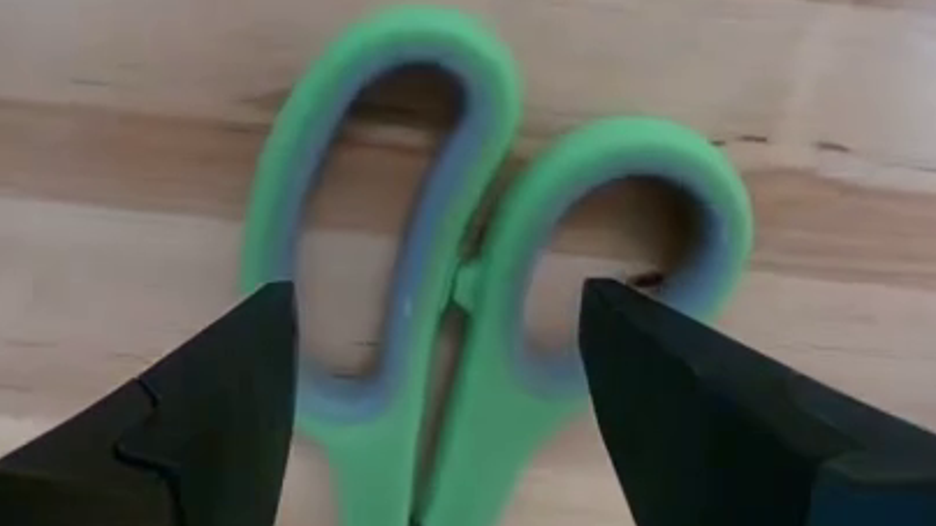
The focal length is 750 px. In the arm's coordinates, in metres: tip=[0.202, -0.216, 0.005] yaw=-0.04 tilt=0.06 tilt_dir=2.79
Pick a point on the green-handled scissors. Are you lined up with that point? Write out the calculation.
Green-handled scissors: at (459, 260)
Spot straight below the gripper: (450, 272)
Gap right in the picture ≈ 0.001 m
Gap up in the picture ≈ 0.001 m
Picture right, in the arm's axes = (cos(yaw), sin(yaw)) = (cos(-0.04), sin(-0.04)) = (0.999, -0.040)
Picture up, in the arm's axes = (-sin(yaw), cos(yaw)) = (0.040, 0.999)
Move = gap right * picture right + gap up * picture up = 0.001 * (0.999, -0.040) + 0.001 * (0.040, 0.999) = (0.001, 0.001) m
New position = tip + move = (0.202, -0.216) + (0.001, 0.001) = (0.203, -0.215) m
Distance to move = sqrt(0.001^2 + 0.001^2) = 0.001 m
Lined up (within 0.02 m)? 0.001 < 0.02, so yes
